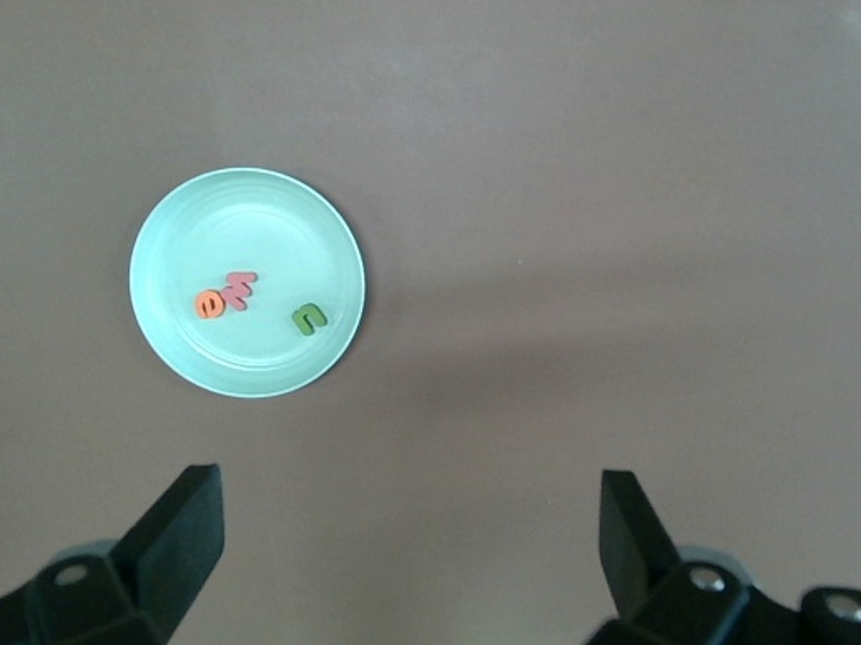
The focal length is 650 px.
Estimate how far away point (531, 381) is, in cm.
57.8
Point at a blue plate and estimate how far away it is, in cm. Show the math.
Location: (258, 221)
Opposite edges: (130, 282), (364, 282)
Apparent size = 364 - 130 = 234 px
Actual size: about 19.9 cm
Distance = focal length * actual size / apparent size = 650 * 19.9 / 234 = 55.3 cm
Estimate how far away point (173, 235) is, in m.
0.550
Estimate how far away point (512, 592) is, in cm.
60.1
